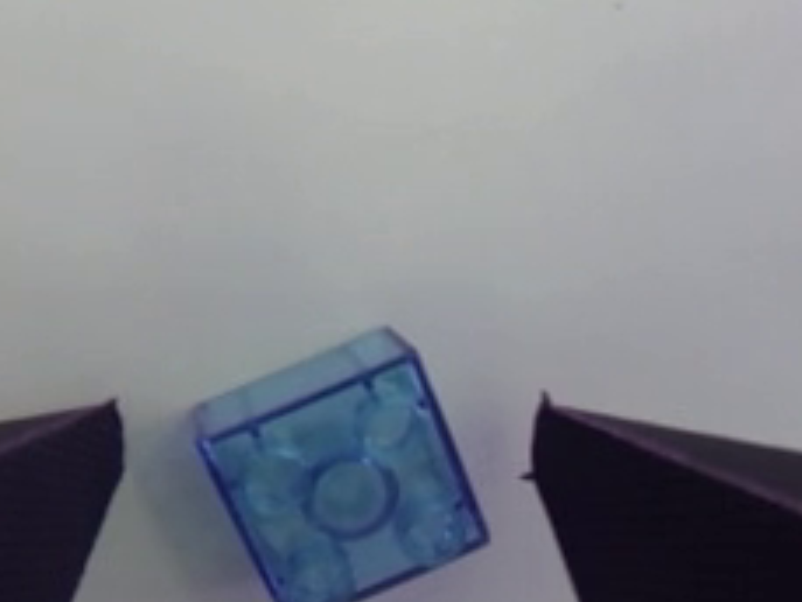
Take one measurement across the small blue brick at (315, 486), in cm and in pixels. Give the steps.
Real size ~ 3.2 cm
Edges: (237, 521), (446, 430)
Size in the image = sqrt((446 - 237)**2 + (521 - 430)**2) = 228 px
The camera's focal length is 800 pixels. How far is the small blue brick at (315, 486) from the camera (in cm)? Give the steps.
Depth = focal length * real size / size in the image = 800 * 3.2 / 228 = 11.2 cm
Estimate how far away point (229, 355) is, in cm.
11.7
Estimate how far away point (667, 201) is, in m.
0.124
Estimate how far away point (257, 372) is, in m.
0.117
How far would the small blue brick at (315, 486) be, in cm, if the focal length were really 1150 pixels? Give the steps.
Depth = focal length * real size / size in the image = 1150 * 3.2 / 228 = 16.1 cm
